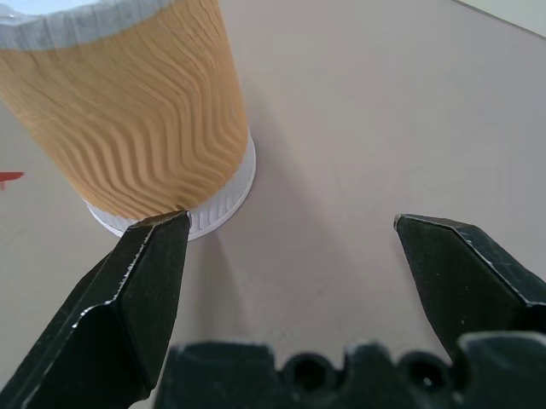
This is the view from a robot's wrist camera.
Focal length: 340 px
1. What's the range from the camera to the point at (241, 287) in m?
0.12 m
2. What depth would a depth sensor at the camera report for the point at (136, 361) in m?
0.06 m
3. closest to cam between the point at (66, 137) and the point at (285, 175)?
The point at (66, 137)
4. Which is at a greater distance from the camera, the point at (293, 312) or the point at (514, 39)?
The point at (514, 39)
